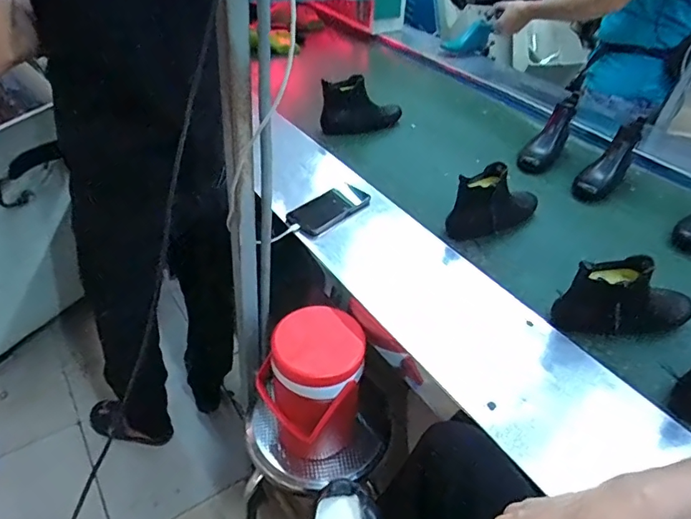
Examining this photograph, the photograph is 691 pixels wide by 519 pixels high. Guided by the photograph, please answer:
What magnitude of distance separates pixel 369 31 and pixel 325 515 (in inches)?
77.62

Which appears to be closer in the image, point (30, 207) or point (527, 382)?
point (527, 382)

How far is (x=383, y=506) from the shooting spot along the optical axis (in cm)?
58.3

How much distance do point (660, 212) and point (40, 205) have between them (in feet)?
5.29

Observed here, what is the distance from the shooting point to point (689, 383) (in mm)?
677

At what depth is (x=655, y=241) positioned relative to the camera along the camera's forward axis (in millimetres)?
1064

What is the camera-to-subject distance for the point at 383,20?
2130 millimetres

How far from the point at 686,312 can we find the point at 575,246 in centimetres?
28.3

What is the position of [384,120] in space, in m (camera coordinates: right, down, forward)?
(0.108, -0.385, 1.313)

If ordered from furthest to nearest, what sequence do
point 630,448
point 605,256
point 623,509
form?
point 605,256 → point 630,448 → point 623,509

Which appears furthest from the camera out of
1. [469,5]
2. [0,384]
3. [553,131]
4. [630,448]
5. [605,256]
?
[469,5]

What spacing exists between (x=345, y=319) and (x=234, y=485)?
778 mm

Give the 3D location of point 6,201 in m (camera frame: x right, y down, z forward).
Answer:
(-0.895, -0.152, 1.255)

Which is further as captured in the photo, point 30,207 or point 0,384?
point 0,384

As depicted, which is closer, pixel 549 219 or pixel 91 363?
pixel 549 219

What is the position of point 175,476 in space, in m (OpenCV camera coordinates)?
(-0.465, 0.594, 1.300)

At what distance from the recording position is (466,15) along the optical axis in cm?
221.9

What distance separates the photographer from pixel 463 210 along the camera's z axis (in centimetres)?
95.0

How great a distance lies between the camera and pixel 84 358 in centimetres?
156.2

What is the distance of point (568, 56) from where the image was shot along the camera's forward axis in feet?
6.36

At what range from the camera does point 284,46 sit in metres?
1.69

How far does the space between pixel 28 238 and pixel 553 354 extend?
4.604 feet

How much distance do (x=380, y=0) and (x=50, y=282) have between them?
1718 millimetres
